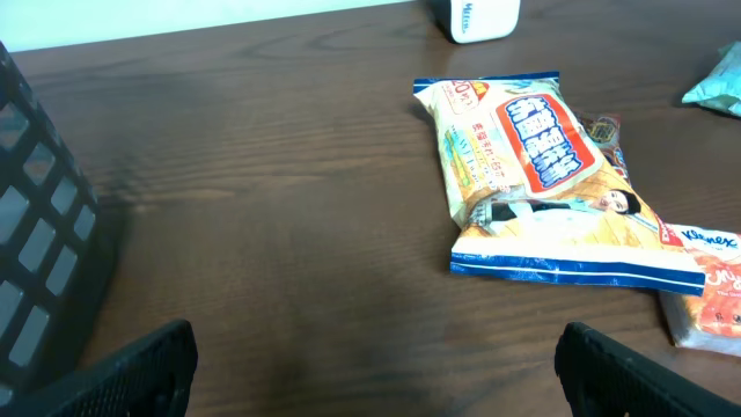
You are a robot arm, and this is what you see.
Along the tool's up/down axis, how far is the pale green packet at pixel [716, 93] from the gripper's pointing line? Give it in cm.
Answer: 1.8 centimeters up
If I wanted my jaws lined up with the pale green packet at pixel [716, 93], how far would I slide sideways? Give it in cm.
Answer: 30.8 centimeters right
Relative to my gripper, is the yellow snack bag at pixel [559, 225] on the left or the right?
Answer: right
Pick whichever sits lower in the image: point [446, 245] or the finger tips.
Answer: the finger tips
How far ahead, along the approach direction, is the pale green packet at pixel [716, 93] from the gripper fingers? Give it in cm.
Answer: around 27.7 centimeters
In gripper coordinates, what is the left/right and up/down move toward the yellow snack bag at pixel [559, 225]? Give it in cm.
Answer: 10.4 centimeters right; 2.8 centimeters down
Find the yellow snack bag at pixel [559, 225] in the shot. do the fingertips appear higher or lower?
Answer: lower
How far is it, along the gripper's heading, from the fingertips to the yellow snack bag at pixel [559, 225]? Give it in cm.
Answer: around 11.3 centimeters
